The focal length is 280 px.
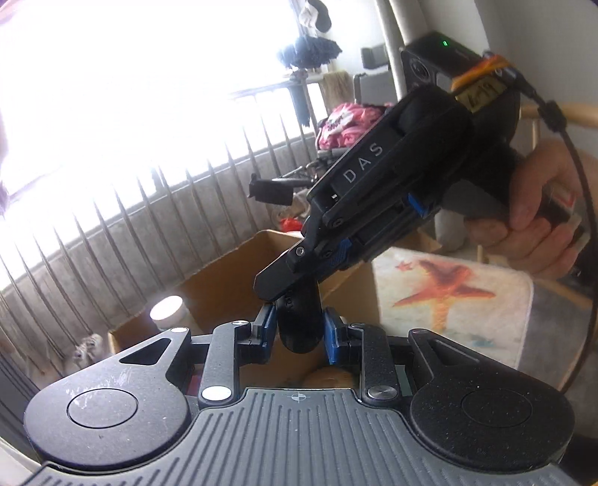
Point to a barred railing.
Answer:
(150, 209)

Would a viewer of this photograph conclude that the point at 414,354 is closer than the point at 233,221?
Yes

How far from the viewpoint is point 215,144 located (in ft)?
5.177

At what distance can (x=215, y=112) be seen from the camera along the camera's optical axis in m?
1.523

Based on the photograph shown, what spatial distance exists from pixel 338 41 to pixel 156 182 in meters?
1.605

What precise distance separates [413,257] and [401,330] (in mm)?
164

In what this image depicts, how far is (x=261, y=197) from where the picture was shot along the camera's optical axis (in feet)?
4.119

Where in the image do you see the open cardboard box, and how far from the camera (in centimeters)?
(224, 277), 40.6 centimeters

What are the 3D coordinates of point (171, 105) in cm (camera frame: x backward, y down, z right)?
(-135.9, -82.6, -75.9)

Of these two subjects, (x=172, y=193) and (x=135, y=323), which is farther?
(x=172, y=193)

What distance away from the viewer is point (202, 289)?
38.5 cm

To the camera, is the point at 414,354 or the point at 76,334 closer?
the point at 414,354

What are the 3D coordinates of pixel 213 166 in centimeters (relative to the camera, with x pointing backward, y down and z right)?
(-160.6, -49.2, -54.0)

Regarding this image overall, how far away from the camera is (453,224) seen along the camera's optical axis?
1.105 metres

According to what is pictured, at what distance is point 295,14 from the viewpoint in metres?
1.589

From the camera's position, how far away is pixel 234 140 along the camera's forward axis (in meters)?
1.642

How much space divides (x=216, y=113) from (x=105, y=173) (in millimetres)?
756

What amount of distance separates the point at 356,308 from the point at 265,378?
0.121 m

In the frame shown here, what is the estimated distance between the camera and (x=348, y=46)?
5.314 feet
